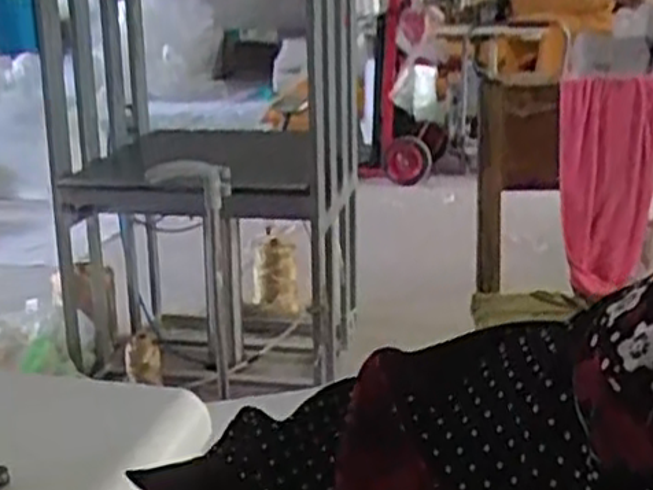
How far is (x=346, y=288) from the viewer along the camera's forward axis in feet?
7.423

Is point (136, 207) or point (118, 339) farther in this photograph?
point (118, 339)

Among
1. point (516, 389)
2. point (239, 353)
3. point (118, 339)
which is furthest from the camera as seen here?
point (118, 339)

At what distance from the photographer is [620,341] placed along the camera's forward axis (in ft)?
0.879

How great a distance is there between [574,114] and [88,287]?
1344mm

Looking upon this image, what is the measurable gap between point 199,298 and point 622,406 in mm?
2469

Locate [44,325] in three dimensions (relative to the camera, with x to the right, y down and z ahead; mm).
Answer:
(-703, 202, 2218)

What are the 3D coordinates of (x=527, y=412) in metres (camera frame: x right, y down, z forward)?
(0.065, 0.054, 0.289)

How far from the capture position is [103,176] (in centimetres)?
208.2

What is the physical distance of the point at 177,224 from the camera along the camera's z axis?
2.270 m

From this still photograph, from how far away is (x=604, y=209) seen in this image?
154.7 centimetres

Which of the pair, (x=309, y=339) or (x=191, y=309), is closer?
(x=309, y=339)

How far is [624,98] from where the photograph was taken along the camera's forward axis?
149.9cm

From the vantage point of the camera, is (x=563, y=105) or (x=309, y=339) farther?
(x=309, y=339)

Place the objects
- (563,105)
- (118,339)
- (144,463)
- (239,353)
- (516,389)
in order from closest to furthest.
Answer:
(516,389)
(144,463)
(563,105)
(239,353)
(118,339)

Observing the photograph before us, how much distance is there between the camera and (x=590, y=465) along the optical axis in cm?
27.1

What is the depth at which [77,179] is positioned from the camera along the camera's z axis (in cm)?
201.1

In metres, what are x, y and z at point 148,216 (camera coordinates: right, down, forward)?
(-0.430, -0.070, 2.149)

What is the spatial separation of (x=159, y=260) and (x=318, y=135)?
803mm

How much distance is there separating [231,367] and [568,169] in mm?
910

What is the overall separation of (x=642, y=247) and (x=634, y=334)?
1.401 metres

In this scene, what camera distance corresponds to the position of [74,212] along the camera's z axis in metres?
2.117

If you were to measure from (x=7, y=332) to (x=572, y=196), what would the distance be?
134.8cm
